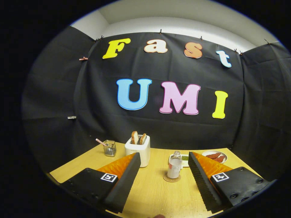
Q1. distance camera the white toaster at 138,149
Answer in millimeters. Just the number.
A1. 465

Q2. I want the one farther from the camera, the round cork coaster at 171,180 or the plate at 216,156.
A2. plate

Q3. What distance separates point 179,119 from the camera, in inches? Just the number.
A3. 31.9

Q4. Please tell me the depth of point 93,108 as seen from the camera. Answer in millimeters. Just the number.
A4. 895

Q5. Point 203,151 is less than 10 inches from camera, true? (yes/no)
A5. No

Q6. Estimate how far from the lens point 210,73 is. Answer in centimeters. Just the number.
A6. 77.3

